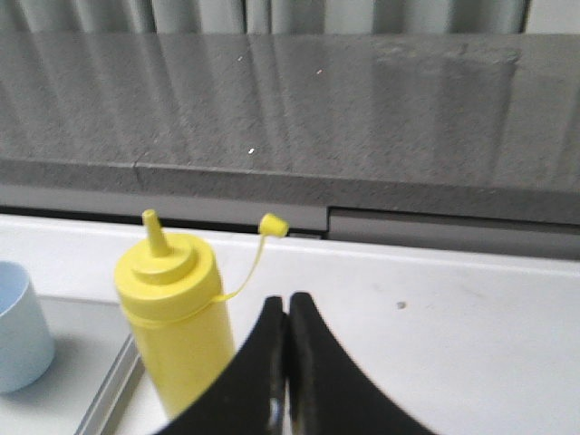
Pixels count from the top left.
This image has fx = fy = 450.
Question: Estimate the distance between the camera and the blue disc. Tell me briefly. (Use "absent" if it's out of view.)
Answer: absent

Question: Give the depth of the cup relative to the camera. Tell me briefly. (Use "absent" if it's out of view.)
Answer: Its depth is about 31.1 cm.

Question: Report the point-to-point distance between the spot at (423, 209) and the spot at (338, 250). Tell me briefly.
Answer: It's about 10.8 cm.

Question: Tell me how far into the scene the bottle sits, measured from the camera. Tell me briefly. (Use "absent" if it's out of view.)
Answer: 25.7 cm or so.

